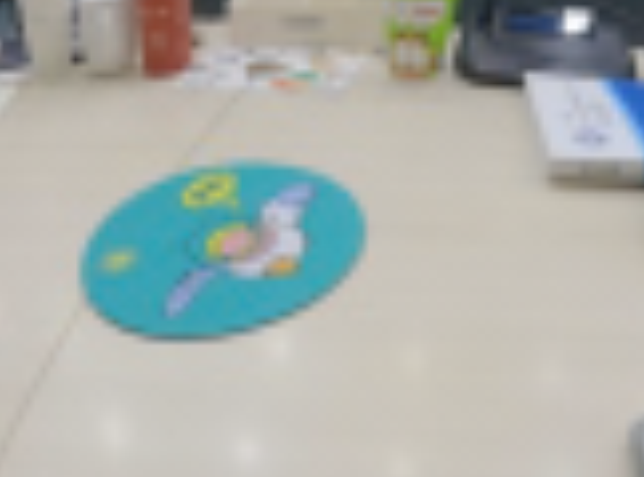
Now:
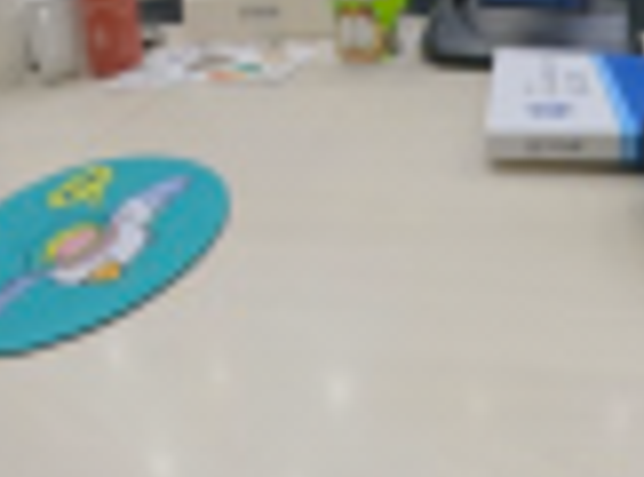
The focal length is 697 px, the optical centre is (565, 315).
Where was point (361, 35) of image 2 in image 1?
[415, 58]
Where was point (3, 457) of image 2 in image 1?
[258, 414]
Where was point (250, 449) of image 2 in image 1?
[463, 390]
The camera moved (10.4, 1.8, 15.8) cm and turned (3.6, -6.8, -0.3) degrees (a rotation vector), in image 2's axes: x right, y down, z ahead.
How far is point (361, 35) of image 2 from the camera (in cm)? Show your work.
Same point in image 1: (415, 58)
Lens distortion: too large to triangulate
Depth ≈ 56.3 cm
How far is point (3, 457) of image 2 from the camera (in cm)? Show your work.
Same point in image 1: (258, 414)
Lens distortion: too large to triangulate
Depth ≈ 20.8 cm
